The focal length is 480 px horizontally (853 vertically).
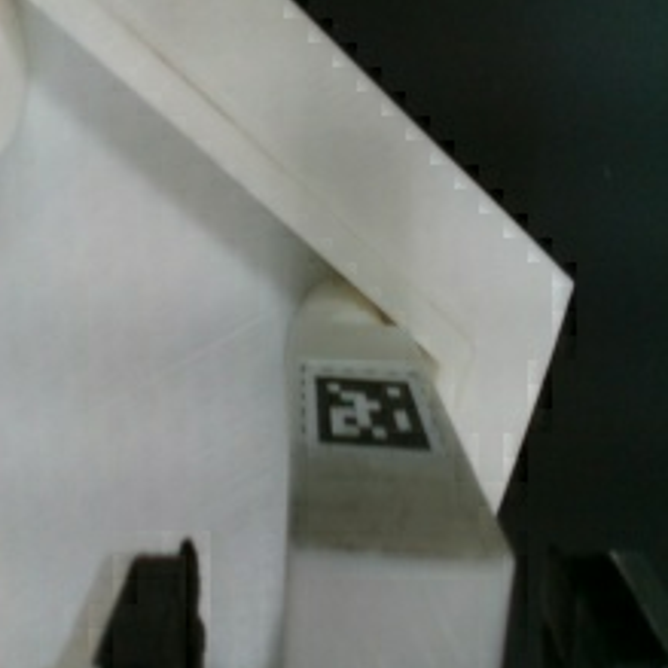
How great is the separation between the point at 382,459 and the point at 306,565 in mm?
22

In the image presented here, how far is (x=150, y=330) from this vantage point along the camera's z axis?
14.6 cm

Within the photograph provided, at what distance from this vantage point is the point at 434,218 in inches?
4.82

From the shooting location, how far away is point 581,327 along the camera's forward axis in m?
0.163

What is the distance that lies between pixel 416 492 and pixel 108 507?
117 millimetres

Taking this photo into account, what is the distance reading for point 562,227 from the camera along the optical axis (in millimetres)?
157

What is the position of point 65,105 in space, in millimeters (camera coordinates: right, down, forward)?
(-74, -36, 134)

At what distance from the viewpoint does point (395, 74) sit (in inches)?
5.70

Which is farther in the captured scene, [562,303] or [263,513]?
[263,513]

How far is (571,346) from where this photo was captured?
16.3 cm

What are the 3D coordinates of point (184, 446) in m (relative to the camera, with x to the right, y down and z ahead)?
(-0.047, 0.020, 0.153)

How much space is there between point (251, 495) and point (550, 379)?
0.103 metres

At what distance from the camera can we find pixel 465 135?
0.149m

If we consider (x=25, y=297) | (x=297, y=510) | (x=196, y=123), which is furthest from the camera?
(x=25, y=297)

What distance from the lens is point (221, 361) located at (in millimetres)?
150

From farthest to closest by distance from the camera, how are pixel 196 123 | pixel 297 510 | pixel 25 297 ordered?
pixel 25 297 > pixel 196 123 > pixel 297 510

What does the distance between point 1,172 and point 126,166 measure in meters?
0.034

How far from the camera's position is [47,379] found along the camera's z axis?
0.477 feet

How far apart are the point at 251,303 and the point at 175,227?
0.083ft

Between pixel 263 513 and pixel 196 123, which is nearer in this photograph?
pixel 196 123

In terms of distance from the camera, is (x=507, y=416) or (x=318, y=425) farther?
(x=507, y=416)

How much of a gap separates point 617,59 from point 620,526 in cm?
9.3

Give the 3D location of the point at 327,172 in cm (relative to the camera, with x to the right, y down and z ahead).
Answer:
(-0.1, -2.2, 11.8)
